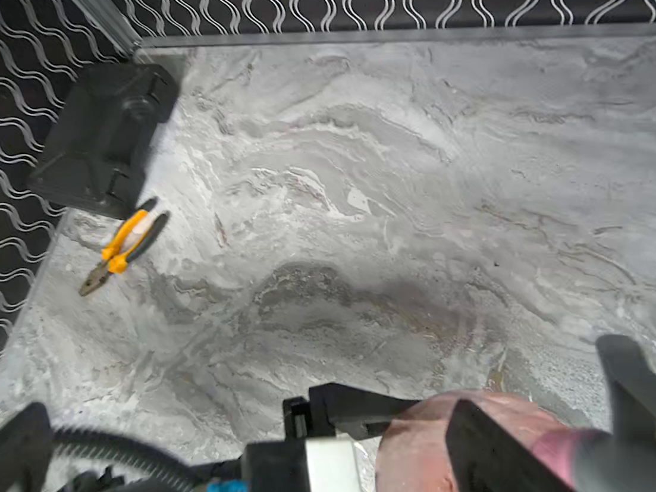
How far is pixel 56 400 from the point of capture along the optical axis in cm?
51.0

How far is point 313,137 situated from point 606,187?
1.040ft

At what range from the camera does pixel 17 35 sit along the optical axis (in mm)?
521

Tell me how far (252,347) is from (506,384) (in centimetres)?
25.7

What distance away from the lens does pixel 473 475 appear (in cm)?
9.9

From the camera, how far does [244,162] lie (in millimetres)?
555

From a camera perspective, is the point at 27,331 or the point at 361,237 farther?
the point at 27,331

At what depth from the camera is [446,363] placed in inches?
17.17

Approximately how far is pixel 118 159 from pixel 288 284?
0.31 m

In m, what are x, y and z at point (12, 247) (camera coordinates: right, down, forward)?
(-0.517, 0.006, 0.576)

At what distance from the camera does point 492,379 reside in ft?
1.40

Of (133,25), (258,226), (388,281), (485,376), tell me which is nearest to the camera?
(485,376)

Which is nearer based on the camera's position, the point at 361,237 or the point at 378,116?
the point at 361,237

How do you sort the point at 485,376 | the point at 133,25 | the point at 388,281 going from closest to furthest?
the point at 485,376 → the point at 388,281 → the point at 133,25

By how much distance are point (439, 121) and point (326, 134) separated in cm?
14.1

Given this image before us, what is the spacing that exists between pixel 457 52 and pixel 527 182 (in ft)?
0.60

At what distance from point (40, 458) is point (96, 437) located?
0.452 ft

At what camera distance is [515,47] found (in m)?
0.52

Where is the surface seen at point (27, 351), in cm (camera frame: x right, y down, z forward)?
(-44.9, 14.9, 54.3)

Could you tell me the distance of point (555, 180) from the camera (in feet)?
1.52

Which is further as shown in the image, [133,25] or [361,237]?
[133,25]

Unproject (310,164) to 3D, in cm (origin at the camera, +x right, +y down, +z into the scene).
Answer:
(-2.7, -10.3, 53.1)

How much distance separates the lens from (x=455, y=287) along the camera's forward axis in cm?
45.3
